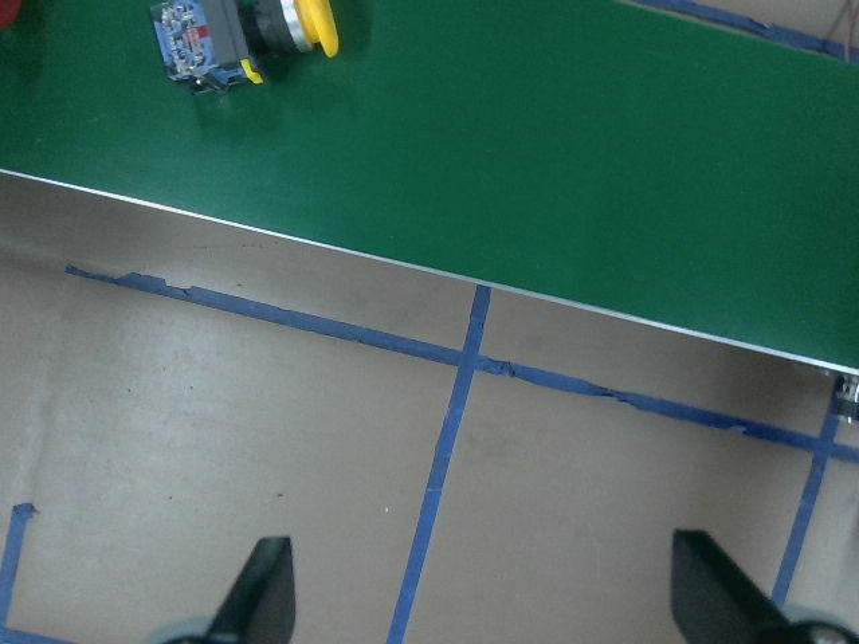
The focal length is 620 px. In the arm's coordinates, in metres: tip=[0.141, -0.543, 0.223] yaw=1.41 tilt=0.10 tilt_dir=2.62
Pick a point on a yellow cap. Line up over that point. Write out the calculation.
Yellow cap: pixel (324, 36)
Going straight down, the gripper lands at: (439, 407)
Offset right in the image ≈ -0.055 m
Offset up in the image ≈ 0.194 m
Image right, in the arm's axes = (cos(yaw), sin(yaw)) = (cos(1.41), sin(1.41)) = (0.160, 0.987)
Image up, in the arm's axes = (-sin(yaw), cos(yaw)) = (-0.987, 0.160)
Move = offset right × image right + offset up × image up = -0.055 × (0.160, 0.987) + 0.194 × (-0.987, 0.160) = (-0.200, -0.023) m
New position = tip + move = (0.141, -0.543) + (-0.200, -0.023) = (-0.059, -0.566) m
Length of the move = √((-0.200)² + (-0.023)²) = 0.201 m
Lined up before moving (within 0.02 m)? 0.201 ≥ 0.02, so no
